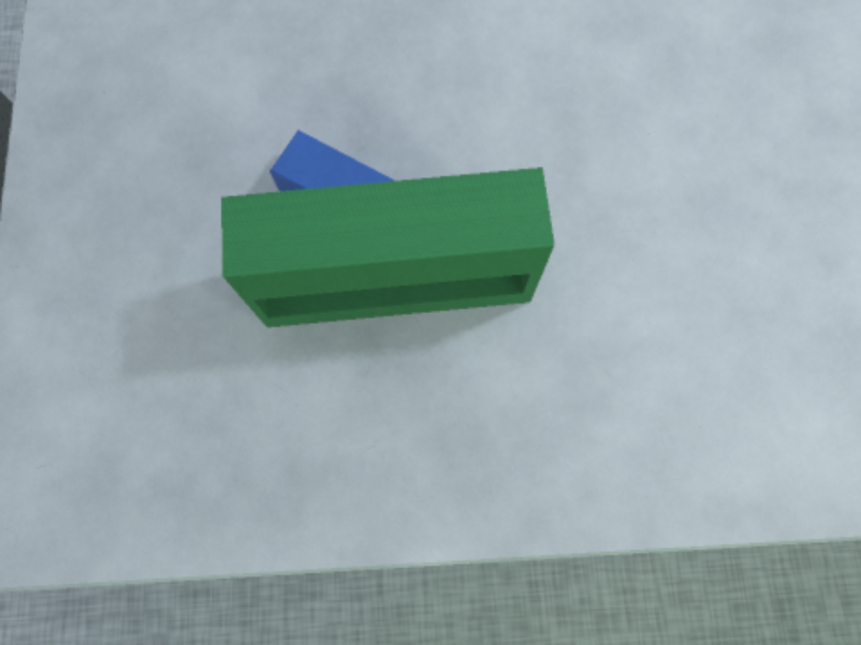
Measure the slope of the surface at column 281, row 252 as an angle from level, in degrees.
0 deg.
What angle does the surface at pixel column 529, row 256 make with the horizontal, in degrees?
89 deg.
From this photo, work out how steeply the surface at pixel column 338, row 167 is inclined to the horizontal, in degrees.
0 deg.
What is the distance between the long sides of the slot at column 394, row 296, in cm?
3.8 cm.
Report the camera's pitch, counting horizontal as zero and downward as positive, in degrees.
76 deg.
